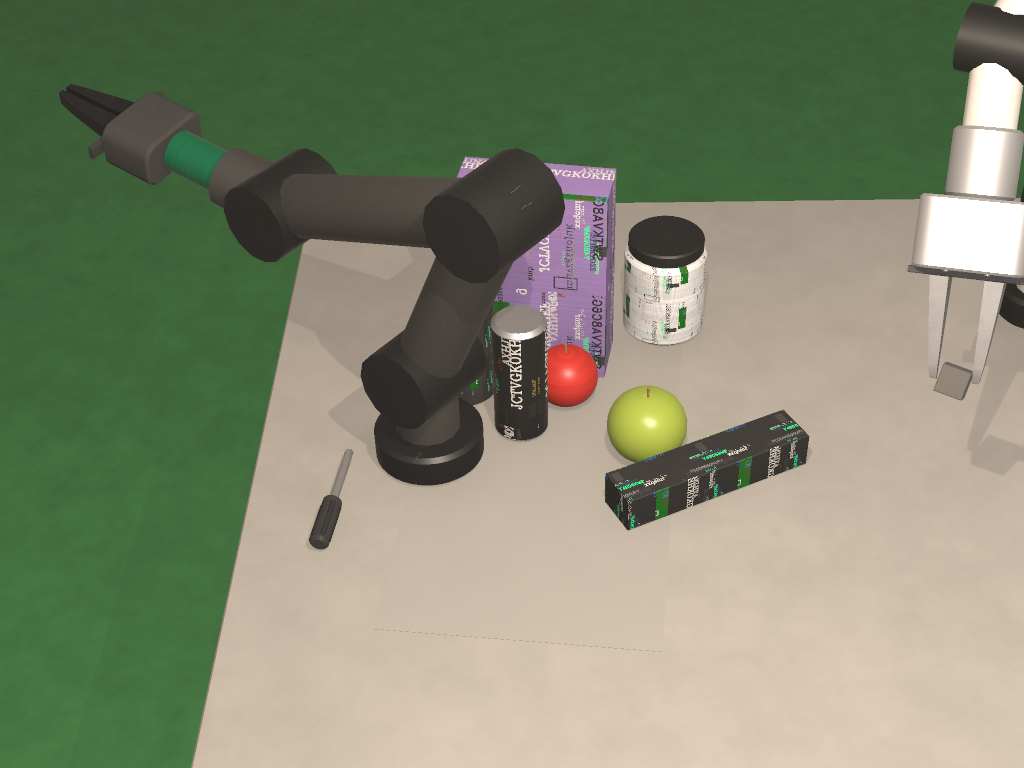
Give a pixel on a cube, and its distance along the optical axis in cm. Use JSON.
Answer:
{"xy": [953, 381], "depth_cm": 130.4}

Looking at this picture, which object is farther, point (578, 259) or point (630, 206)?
point (630, 206)

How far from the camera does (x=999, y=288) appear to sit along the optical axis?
1.283 m

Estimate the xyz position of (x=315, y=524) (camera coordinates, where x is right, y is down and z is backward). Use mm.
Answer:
(-180, 129, -1401)

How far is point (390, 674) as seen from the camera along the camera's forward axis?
4.222ft

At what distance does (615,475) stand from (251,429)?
140.9 centimetres

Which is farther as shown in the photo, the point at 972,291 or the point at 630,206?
the point at 630,206

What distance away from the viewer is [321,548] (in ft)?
4.578

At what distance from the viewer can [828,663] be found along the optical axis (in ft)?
4.213

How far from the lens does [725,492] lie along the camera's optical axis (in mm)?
1442

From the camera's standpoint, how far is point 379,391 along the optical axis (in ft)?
4.662

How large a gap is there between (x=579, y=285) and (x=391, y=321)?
0.252 metres

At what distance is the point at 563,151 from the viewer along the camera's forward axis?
3407mm

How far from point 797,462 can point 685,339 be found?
0.699 ft

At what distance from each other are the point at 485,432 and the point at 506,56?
2.395 m

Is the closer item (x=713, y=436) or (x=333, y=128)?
(x=713, y=436)

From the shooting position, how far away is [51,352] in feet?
9.488

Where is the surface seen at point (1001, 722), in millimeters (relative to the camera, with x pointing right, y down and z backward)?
(394, 273, -1233)

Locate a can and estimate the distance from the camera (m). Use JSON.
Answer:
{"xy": [520, 372], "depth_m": 1.448}
